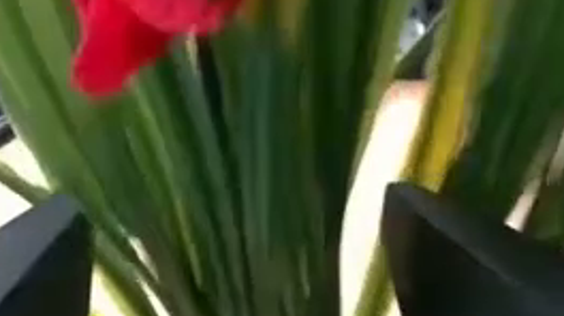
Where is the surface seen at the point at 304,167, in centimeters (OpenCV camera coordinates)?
(0.3, 0.1, 9.9)

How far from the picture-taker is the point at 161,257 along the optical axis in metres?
0.104

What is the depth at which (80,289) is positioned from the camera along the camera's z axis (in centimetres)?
9.3

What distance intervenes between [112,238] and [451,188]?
0.168ft

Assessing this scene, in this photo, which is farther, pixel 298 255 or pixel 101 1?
pixel 298 255

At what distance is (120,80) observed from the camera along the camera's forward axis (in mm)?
84

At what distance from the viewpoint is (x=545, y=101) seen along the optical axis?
100 millimetres

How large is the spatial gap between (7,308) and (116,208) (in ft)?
0.119

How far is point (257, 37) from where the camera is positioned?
87 mm

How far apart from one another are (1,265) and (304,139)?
0.144 feet

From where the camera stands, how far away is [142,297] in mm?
110

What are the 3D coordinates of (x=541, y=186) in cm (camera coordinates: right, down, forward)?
(3.6, 0.4, 10.5)

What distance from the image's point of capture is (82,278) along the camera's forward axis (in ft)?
0.304

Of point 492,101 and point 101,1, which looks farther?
point 492,101

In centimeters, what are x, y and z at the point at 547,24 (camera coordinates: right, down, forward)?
(3.5, -1.8, 9.6)

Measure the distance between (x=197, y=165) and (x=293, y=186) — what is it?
14 millimetres

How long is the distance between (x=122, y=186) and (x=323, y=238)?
0.099ft

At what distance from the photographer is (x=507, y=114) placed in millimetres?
101

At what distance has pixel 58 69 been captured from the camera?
93 millimetres
